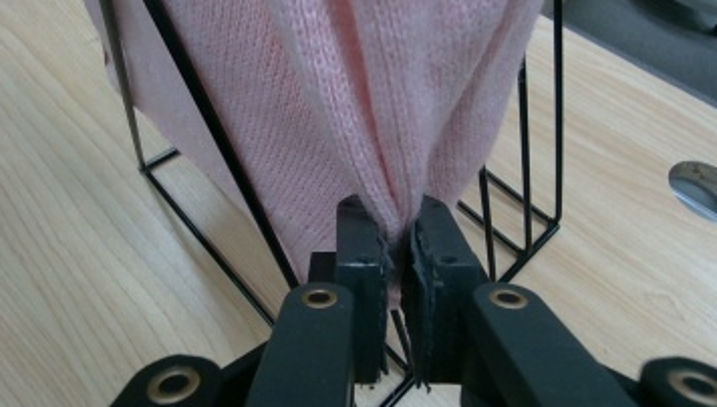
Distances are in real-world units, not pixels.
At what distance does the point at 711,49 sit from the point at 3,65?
1750 mm

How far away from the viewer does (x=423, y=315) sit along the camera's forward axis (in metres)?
0.078

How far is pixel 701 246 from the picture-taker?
258mm

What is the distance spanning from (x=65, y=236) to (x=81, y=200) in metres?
0.024

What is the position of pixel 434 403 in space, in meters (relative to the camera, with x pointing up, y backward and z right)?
(-0.091, -0.200, 0.034)

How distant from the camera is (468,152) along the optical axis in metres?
0.112

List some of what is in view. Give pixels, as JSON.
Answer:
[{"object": "black wire stand", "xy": [524, 142]}]

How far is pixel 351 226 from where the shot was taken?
0.092 m

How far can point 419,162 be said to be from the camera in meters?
0.090

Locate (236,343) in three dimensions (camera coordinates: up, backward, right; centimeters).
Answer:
(-6.7, -20.8, -5.8)

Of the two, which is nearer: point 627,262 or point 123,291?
point 123,291

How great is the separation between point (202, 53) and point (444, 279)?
0.232 feet

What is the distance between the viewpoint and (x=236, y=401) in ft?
0.203

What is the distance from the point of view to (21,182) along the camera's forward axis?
249 mm

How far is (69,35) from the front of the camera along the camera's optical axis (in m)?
0.323

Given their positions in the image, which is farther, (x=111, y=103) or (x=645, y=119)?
(x=645, y=119)

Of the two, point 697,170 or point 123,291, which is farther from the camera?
point 697,170

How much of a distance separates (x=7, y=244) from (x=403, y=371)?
0.216 m
